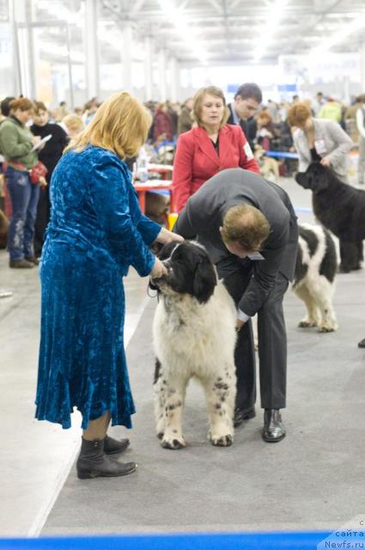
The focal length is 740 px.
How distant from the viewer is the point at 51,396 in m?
2.96

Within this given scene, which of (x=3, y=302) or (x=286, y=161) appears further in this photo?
(x=286, y=161)

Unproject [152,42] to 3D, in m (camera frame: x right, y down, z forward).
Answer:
(-1.37, -10.63, 33.72)

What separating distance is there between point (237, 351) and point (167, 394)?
52cm

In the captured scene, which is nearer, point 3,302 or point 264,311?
point 264,311

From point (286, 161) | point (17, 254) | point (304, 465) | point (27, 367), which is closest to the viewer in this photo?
point (304, 465)

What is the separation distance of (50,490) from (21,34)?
10530 mm

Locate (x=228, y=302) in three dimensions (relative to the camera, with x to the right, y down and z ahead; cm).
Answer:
(21, 12, 339)

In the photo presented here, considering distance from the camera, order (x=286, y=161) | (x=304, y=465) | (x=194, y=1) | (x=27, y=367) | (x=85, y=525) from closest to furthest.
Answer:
(x=85, y=525)
(x=304, y=465)
(x=27, y=367)
(x=286, y=161)
(x=194, y=1)

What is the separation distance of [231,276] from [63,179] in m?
1.10

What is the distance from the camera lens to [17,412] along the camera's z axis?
4008 millimetres

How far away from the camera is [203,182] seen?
4.46 m

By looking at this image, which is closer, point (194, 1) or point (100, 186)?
point (100, 186)

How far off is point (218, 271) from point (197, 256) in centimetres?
53

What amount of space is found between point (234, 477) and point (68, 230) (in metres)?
1.25

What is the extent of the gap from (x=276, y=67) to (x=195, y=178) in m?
46.1

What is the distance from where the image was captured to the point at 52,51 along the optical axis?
81.8 ft

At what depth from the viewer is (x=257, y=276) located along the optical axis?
3.35 meters

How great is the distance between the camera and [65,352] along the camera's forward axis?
9.58 ft

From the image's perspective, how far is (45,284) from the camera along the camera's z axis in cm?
291

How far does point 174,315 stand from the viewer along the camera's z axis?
10.6 feet

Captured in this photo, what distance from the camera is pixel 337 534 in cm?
197

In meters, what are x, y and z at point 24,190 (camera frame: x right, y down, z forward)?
(-1.71, -0.91, 7.96)
